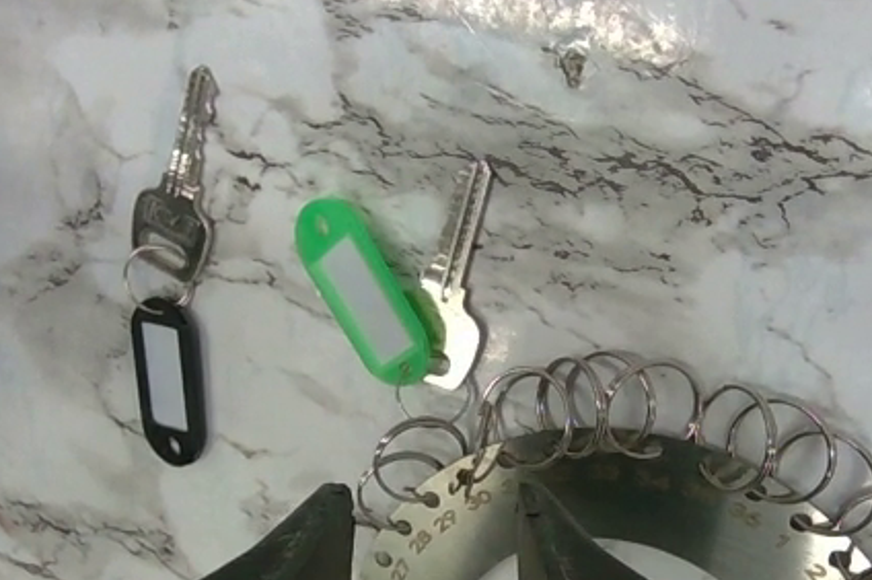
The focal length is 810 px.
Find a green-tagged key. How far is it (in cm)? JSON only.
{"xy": [356, 280], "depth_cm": 19.0}
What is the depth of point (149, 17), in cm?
19.5
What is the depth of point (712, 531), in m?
0.180
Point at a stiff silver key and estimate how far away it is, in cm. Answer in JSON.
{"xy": [447, 274], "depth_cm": 18.6}
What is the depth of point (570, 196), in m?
0.173
